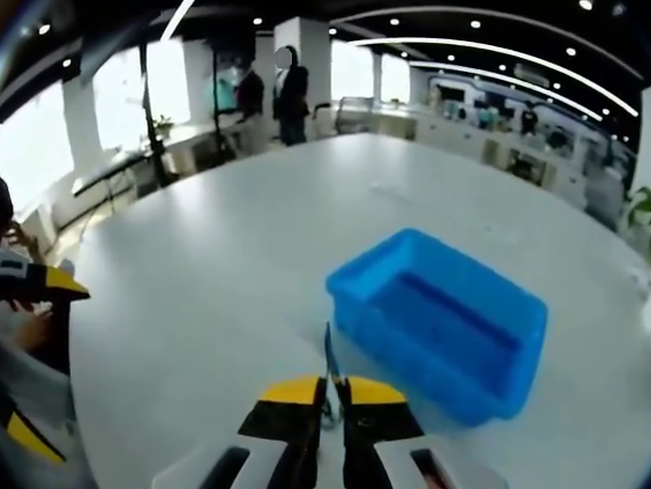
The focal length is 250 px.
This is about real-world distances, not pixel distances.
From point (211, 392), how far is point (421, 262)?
23.3cm

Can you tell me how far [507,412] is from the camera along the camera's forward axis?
0.090 metres

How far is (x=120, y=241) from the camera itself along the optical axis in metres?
0.352

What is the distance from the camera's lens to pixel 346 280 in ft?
0.664

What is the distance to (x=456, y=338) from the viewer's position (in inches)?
7.52

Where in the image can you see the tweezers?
(329, 368)

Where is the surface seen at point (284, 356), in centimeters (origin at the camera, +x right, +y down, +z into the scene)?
(-3.5, 9.3, 18.8)

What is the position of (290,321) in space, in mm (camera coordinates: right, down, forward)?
(-33, 72, 220)

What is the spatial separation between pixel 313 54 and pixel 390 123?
6.544ft

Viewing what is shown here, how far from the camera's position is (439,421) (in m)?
0.133

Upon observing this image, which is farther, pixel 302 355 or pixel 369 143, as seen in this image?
pixel 369 143

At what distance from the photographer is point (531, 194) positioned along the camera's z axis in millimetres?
528

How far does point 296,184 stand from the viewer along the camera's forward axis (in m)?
0.503

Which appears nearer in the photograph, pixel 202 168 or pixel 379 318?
pixel 379 318

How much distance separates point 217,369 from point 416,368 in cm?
15.9

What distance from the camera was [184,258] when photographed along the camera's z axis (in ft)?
0.989

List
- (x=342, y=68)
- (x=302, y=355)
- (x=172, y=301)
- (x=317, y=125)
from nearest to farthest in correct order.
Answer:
(x=302, y=355) < (x=172, y=301) < (x=317, y=125) < (x=342, y=68)

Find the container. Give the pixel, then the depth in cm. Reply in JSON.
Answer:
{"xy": [443, 319], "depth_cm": 20.9}

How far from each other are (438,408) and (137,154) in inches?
33.97
